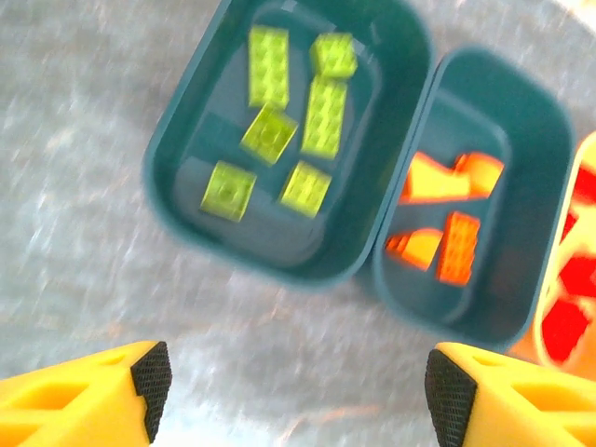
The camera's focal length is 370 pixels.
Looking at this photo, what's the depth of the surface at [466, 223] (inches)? 14.1 inches
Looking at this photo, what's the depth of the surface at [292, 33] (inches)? 12.7 inches
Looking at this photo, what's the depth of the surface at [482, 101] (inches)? 14.2 inches
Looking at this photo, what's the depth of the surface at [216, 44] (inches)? 10.1 inches
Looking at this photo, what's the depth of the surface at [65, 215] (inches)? 10.3 inches
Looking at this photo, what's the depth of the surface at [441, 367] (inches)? 3.4 inches
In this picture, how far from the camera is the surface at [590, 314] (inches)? 15.8 inches
